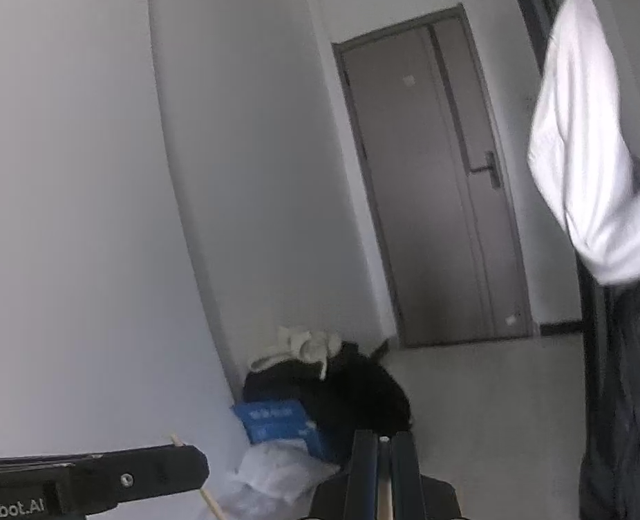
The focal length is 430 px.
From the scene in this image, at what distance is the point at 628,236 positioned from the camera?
0.994 feet

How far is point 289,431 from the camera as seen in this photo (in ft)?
4.432

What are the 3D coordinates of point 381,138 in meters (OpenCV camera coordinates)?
(0.358, -0.754, 2.537)

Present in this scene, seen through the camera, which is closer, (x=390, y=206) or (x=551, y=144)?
(x=551, y=144)

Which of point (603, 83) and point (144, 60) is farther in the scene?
point (144, 60)

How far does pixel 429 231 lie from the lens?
98.18 inches

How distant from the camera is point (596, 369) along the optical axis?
80.3 cm

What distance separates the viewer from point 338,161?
253.3cm

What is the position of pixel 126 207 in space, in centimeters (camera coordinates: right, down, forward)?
(-59.9, -18.0, 121.6)

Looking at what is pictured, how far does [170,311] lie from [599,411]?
120.6cm

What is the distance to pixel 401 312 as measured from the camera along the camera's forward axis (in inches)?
105.20

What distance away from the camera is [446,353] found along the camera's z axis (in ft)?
7.778

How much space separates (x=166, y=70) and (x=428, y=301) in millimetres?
1961

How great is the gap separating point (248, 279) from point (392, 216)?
121.7cm

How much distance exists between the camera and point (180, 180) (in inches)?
57.06

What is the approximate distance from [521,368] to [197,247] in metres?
1.586

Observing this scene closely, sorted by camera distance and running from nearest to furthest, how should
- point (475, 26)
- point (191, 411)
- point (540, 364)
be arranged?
point (191, 411) < point (540, 364) < point (475, 26)

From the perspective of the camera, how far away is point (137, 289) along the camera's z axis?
47.32 inches

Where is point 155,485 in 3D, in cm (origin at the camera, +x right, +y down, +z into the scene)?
(-6.5, 8.0, 13.5)

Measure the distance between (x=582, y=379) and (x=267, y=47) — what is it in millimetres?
2245

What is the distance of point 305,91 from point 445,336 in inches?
67.59

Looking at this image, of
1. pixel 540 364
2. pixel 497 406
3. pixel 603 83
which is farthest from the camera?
pixel 540 364

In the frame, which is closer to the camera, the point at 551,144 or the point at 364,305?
the point at 551,144
